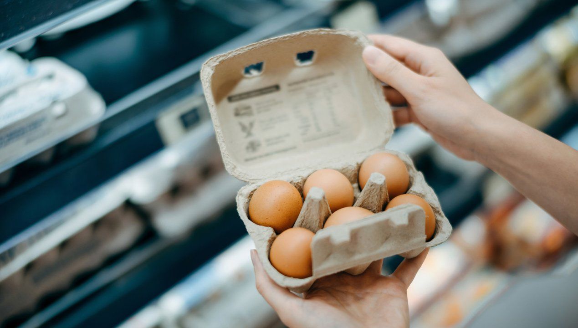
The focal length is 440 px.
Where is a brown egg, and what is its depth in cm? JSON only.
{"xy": [275, 205], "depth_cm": 33.5}
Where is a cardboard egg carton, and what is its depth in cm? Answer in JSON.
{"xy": [309, 135], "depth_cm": 40.0}
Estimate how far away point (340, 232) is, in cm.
29.1
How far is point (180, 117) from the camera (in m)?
0.417
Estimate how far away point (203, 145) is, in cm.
43.7
